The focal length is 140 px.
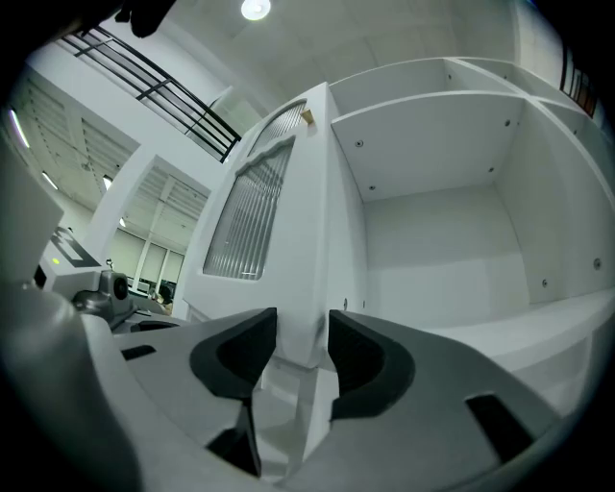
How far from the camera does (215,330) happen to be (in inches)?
2.24

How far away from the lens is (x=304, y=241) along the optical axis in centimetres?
11.9

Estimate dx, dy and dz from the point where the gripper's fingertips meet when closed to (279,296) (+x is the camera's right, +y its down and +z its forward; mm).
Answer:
(-15, -9, 6)

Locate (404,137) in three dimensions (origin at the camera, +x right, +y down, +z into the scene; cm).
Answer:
(17.1, -18.4, 19.5)

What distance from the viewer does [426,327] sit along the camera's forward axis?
0.685 feet

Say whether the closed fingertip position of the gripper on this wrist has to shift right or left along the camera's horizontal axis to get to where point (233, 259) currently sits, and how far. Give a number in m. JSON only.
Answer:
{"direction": "left", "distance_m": 0.103}

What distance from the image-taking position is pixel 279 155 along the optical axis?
0.800 ft

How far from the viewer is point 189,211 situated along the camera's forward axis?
2.295m

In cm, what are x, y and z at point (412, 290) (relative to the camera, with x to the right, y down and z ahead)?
(21.6, 9.9, 25.0)

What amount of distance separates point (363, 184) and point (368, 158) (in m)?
0.073

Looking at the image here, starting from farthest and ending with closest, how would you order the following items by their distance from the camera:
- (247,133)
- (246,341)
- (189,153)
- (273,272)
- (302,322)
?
(247,133), (189,153), (273,272), (302,322), (246,341)

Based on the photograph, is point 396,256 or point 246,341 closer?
point 246,341

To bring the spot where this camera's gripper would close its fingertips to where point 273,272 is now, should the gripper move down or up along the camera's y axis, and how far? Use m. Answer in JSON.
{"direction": "up", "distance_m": 0.027}

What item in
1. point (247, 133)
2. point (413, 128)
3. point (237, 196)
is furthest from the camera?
point (247, 133)

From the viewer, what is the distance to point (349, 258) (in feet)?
0.519

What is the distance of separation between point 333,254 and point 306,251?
0.092 ft

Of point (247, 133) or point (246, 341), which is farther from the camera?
point (247, 133)

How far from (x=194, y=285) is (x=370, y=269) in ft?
1.168

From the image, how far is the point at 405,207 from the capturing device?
316mm

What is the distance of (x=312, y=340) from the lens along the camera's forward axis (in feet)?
0.309

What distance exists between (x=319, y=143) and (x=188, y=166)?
73.76 inches

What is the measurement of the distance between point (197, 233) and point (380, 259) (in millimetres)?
1480

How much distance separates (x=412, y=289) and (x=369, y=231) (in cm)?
16.8

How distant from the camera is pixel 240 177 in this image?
0.993 ft

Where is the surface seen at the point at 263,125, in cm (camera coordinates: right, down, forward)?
(-14.3, -38.9, 39.7)

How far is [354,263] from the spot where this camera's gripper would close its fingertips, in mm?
99

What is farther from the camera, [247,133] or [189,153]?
[247,133]
